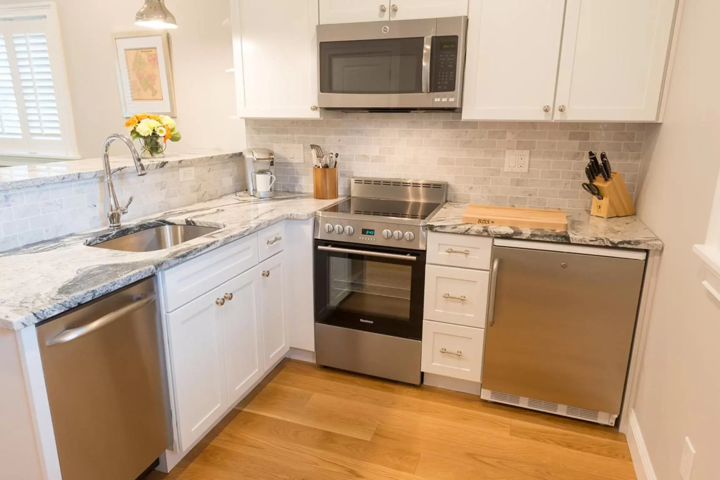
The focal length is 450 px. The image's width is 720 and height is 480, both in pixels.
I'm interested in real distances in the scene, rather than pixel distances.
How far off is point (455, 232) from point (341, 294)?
76cm

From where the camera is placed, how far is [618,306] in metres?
2.03

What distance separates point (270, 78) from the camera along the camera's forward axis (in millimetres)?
2639

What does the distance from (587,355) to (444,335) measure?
2.23 feet

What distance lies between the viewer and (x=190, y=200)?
8.73ft

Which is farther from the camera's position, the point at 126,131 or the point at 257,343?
the point at 126,131

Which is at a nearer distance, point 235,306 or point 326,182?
point 235,306

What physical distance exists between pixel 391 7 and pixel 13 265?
79.5 inches

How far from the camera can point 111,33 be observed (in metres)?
3.32

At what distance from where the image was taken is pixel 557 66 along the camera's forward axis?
2148 mm

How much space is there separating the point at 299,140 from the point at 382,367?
1.56 meters

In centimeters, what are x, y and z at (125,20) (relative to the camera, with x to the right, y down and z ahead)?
(-170, -159, 326)

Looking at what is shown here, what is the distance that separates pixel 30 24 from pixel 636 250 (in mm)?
4573

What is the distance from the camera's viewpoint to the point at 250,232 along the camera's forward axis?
214 centimetres

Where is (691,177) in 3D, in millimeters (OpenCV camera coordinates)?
(1223, -231, 1656)

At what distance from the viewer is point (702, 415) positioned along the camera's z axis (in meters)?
1.35

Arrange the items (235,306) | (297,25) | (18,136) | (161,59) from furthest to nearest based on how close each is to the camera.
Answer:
(18,136) → (161,59) → (297,25) → (235,306)

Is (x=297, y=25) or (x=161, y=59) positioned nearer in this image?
(x=297, y=25)

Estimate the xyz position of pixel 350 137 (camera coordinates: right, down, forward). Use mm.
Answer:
(-61, -661, 2891)

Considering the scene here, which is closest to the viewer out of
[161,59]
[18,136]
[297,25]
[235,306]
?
[235,306]

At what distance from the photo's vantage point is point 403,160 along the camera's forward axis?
2818 millimetres

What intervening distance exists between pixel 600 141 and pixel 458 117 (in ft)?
2.54

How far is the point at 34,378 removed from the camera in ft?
4.12
